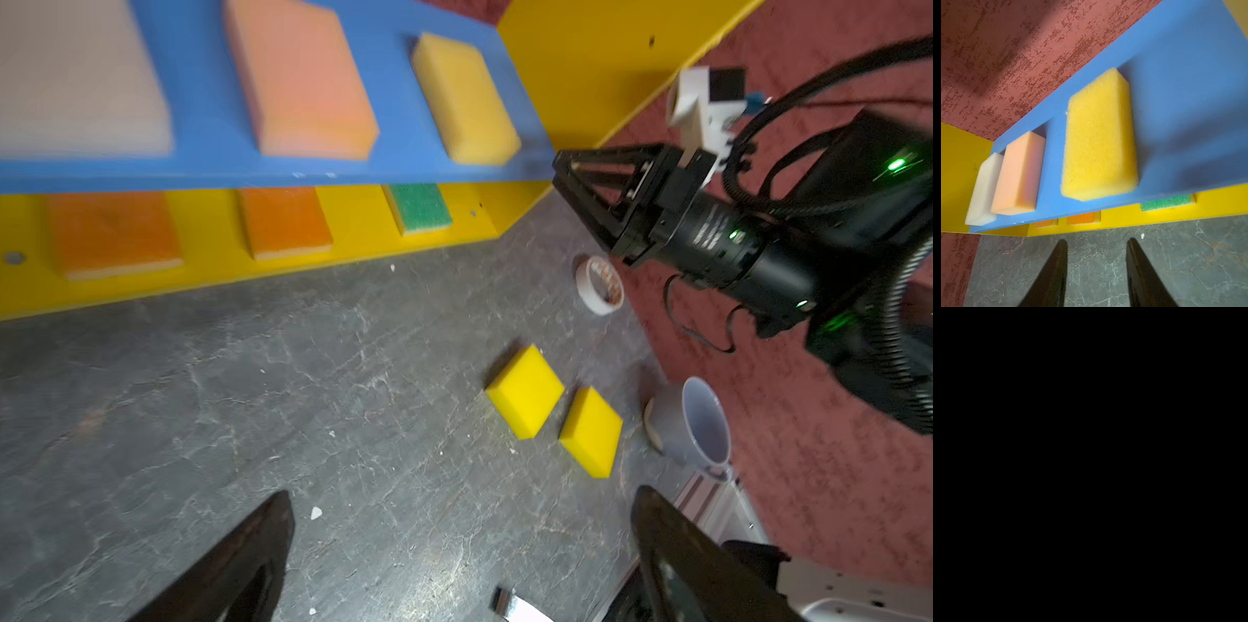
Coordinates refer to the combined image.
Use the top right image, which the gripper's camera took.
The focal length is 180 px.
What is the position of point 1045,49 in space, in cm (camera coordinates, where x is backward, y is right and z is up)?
(-35.0, -9.8, 19.2)

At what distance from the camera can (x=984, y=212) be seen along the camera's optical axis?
0.944ft

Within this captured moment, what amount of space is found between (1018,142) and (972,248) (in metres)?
0.67

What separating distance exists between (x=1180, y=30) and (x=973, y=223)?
0.40 metres

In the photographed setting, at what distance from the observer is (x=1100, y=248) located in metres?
0.32

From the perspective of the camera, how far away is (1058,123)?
26.4 cm

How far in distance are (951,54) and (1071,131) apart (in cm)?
35.1

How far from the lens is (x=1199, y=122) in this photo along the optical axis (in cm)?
12.9

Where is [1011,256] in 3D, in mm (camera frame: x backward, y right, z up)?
(-499, -225, -260)

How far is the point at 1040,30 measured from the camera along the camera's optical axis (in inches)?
12.49

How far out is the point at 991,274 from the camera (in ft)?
1.77

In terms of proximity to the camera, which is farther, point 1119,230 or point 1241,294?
point 1119,230

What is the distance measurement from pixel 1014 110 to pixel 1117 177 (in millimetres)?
465

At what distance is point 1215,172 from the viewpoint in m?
0.11

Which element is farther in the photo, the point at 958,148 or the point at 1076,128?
the point at 958,148

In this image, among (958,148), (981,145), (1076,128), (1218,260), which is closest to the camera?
(1076,128)

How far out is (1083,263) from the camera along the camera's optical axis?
0.34m
